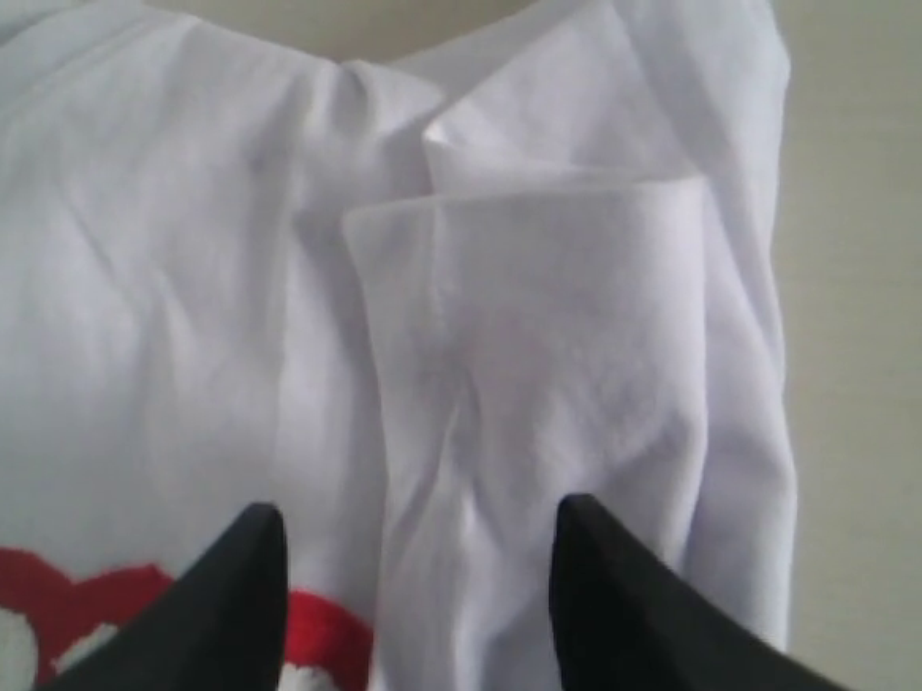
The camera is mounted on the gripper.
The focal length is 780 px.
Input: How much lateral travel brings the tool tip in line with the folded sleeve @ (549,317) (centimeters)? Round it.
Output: 3 to the right
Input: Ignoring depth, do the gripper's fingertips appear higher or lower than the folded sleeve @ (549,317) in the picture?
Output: lower
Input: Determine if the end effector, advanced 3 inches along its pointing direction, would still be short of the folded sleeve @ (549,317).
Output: nope
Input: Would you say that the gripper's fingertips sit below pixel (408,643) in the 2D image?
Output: nope
